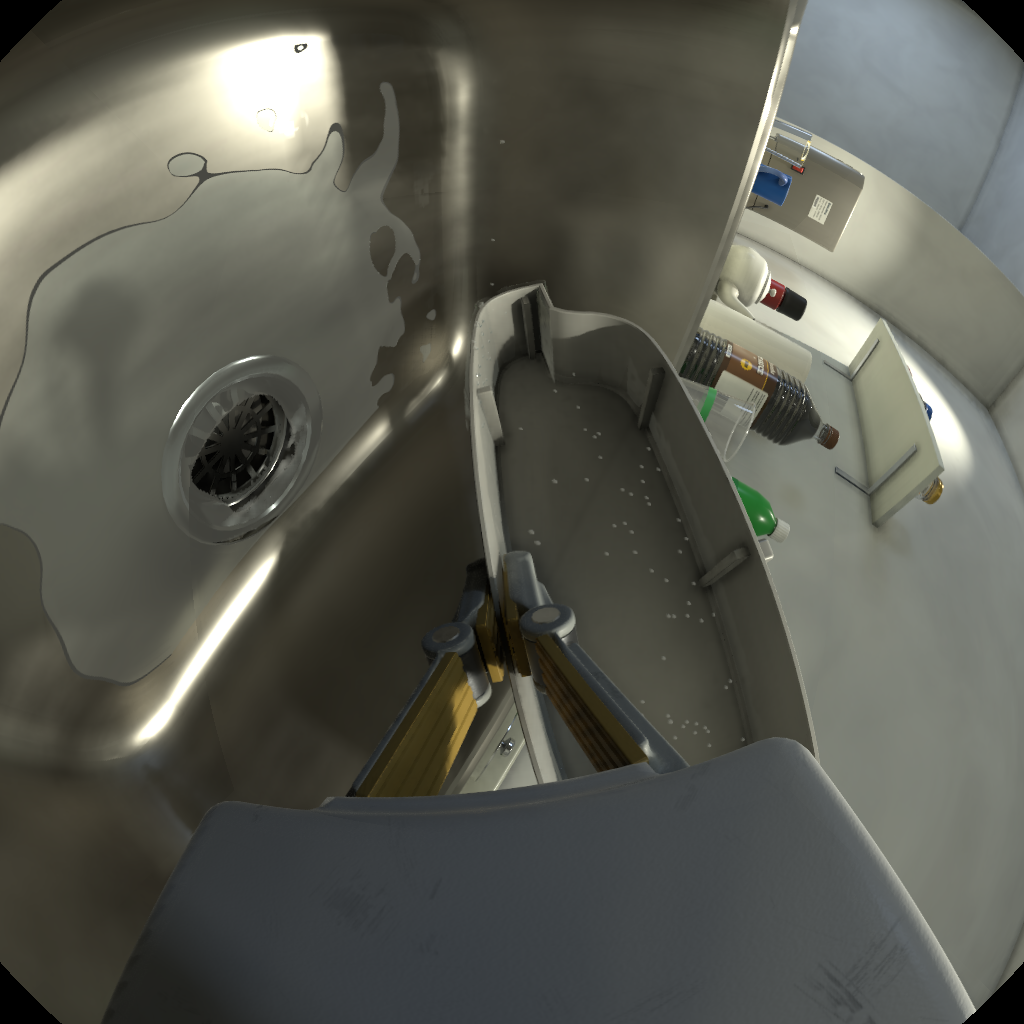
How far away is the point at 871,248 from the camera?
101.8cm

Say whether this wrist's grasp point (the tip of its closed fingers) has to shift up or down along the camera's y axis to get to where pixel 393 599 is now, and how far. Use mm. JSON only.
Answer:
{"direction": "down", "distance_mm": 21}

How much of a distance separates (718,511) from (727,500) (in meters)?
0.011

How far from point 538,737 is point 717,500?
121mm

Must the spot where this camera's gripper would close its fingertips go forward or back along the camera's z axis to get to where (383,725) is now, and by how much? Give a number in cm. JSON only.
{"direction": "forward", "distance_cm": 4.3}

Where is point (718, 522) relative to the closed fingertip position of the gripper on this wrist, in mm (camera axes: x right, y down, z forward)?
(94, -30, -4)

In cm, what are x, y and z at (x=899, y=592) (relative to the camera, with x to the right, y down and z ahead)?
(68.6, 14.3, 48.8)

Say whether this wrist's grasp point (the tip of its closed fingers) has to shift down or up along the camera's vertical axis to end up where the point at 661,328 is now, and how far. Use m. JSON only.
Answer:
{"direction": "up", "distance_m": 0.166}

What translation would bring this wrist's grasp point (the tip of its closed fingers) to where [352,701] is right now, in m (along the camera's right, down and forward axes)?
(-0.092, 0.079, 0.047)

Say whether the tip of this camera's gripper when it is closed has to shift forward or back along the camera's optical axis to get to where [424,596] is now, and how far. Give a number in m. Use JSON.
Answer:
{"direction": "forward", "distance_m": 0.086}

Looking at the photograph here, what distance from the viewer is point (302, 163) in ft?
0.402

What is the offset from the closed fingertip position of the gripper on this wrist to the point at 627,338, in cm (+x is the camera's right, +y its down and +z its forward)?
(6.5, -12.7, 3.0)

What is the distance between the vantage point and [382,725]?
8.32 inches

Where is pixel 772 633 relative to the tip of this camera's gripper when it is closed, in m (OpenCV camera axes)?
(0.104, 0.012, -0.037)

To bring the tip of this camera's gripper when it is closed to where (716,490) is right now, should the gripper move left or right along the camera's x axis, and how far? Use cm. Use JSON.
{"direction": "right", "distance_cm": 9.1}

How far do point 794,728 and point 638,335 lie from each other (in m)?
0.194

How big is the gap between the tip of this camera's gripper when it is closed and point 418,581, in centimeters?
10.7

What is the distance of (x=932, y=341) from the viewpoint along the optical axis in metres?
1.081

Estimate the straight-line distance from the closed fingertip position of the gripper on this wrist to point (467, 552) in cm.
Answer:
10.8

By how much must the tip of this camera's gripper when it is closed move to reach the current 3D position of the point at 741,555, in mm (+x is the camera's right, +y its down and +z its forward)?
(92, -18, -27)
